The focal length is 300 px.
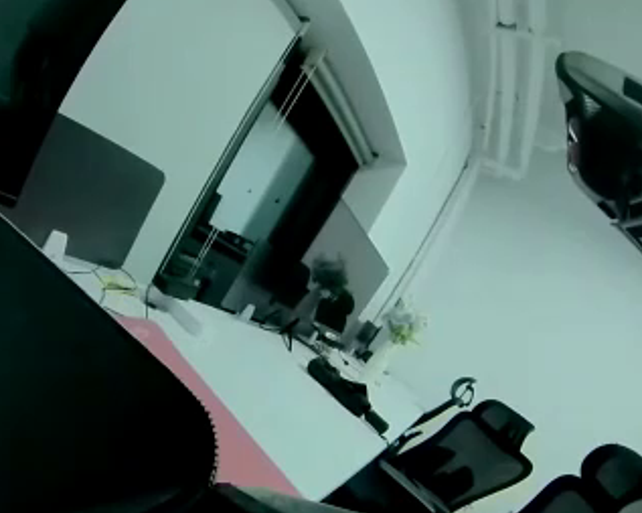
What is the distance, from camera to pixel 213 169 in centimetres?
99.4

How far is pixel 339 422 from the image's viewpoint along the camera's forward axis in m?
0.641

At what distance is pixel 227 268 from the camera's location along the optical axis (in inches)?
53.24

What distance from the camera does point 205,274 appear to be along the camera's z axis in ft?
4.090

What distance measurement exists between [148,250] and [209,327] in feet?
1.491

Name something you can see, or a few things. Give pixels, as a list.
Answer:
- dark underside [65, 392]

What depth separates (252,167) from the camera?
131.0 centimetres

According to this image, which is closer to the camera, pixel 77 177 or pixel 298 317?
pixel 77 177

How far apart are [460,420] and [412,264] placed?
4.750 ft

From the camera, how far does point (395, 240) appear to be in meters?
2.203

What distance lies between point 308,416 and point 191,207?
75.1cm

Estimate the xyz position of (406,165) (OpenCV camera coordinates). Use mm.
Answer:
(472, -499, 1810)

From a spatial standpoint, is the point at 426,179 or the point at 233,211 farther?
the point at 426,179

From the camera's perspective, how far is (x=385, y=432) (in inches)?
32.34

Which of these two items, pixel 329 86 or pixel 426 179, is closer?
pixel 329 86

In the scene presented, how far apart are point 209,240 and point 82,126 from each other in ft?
2.672

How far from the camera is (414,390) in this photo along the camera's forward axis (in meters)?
2.713

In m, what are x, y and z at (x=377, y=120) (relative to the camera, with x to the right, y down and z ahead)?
(0.288, -0.642, 1.549)
